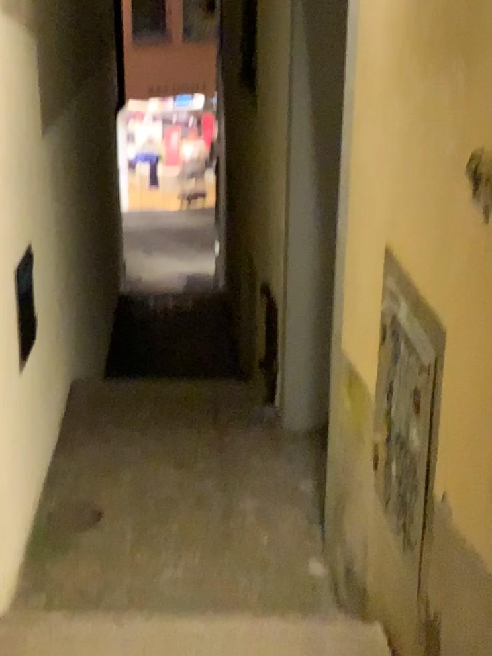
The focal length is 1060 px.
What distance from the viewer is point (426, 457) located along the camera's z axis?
2809 millimetres

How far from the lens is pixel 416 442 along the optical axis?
2902 mm

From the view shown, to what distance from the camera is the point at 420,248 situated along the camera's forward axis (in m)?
2.87

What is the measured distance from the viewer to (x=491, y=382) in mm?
2229

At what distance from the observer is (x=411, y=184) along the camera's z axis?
118 inches

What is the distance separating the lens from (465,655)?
2.40m

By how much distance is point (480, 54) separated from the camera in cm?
230

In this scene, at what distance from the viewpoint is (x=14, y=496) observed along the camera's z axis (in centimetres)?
451
